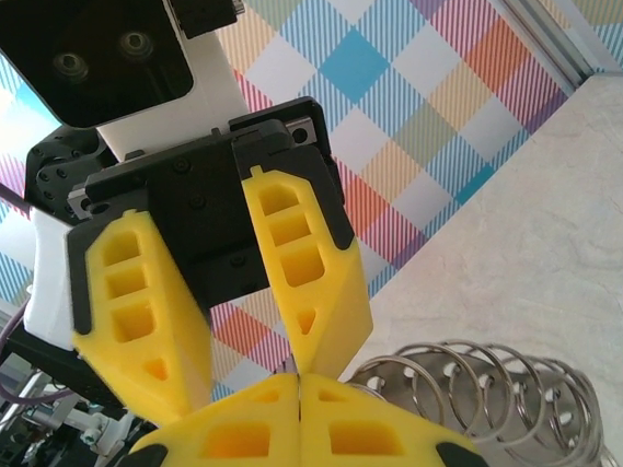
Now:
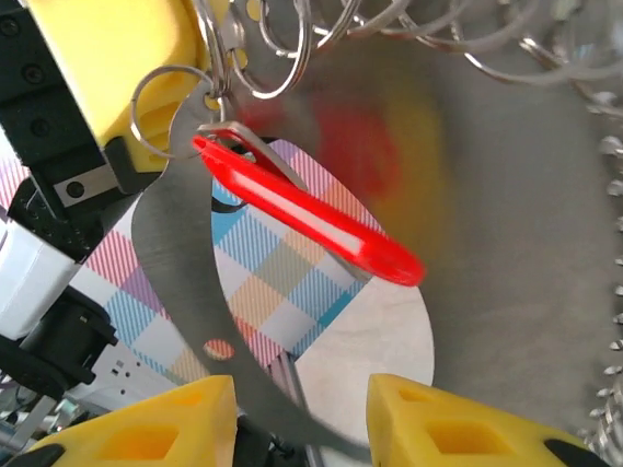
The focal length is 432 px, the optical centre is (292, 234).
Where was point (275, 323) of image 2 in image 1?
hidden
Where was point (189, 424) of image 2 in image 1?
on the gripper
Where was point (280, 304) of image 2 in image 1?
hidden
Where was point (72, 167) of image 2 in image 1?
moved
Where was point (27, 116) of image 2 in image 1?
moved
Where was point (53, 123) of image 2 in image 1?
moved
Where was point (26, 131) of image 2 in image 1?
moved
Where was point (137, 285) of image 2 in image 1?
hidden
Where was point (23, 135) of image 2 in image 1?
moved
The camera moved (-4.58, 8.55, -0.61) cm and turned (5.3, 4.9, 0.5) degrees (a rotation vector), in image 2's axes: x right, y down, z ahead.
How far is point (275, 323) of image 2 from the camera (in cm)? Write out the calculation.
Match in image 1: hidden, so can't triangulate
Estimated depth ≈ 86.6 cm
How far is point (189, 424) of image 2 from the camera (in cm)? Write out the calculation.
Match in image 1: it moves with the camera, so can't triangulate
Estimated depth ≈ 7.0 cm
